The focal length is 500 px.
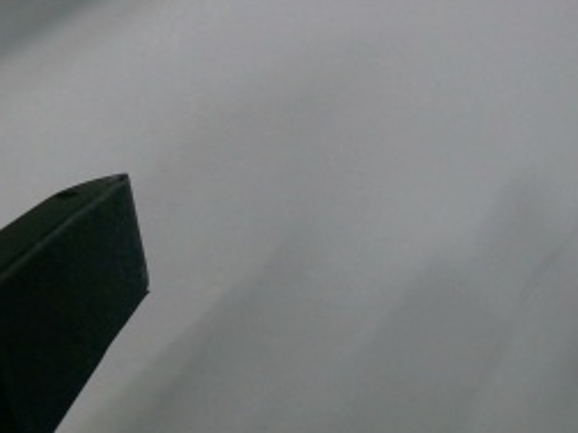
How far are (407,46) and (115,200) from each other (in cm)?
10.7

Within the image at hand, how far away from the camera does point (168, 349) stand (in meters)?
0.125

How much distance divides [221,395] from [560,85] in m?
0.130

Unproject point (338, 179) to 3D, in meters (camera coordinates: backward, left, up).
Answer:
(-0.138, -0.014, 0.010)

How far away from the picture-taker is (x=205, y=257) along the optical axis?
0.439ft

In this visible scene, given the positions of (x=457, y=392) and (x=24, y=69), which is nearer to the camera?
(x=457, y=392)

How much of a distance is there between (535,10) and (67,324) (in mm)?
162

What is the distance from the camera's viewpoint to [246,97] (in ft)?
0.504

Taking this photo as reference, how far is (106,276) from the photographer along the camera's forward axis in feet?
0.280

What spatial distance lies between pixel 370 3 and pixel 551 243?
0.098 m

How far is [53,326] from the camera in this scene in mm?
74

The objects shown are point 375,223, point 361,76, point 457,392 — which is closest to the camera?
point 457,392

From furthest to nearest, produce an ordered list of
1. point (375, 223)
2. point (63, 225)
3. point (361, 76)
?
point (361, 76), point (375, 223), point (63, 225)

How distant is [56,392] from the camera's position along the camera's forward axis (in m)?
0.075

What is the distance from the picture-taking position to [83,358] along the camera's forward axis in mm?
81

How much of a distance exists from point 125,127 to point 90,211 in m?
0.079

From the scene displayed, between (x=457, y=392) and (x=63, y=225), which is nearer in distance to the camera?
(x=63, y=225)

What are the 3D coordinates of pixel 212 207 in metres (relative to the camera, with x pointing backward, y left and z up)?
(-0.140, 0.020, 0.003)

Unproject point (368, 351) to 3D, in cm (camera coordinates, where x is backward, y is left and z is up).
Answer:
(-11.8, -1.9, -3.2)

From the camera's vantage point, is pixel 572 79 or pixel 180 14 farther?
pixel 180 14

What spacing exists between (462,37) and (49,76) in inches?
5.21

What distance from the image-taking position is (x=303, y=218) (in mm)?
135

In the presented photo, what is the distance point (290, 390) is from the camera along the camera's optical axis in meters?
0.117
